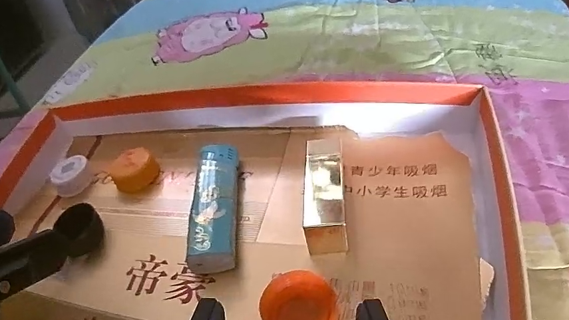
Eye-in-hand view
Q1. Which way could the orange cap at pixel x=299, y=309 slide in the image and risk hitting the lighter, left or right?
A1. left

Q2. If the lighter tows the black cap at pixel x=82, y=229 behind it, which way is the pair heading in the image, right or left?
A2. right

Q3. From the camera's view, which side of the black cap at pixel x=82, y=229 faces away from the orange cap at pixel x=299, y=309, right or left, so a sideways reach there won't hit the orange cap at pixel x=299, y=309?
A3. left

